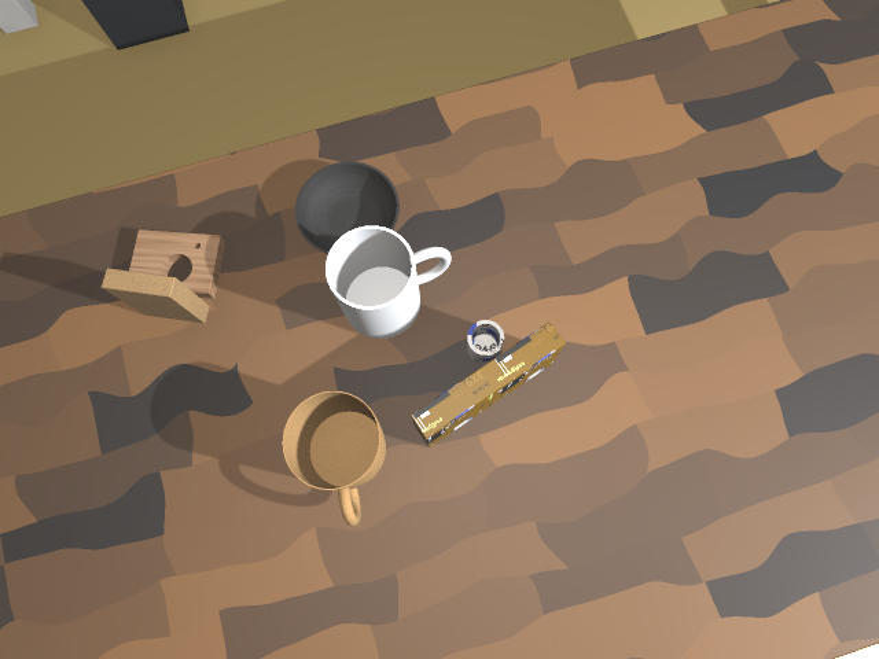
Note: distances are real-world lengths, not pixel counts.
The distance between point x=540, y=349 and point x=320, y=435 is 229 millimetres.
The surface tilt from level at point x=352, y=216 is 0°.
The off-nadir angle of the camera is 16°.
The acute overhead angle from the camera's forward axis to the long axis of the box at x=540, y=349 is 60°.
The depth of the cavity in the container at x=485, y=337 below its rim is 34 millimetres.
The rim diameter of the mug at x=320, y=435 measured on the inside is 80 millimetres.
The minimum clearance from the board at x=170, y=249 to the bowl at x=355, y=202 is 83 millimetres.
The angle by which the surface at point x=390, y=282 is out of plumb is 90°.
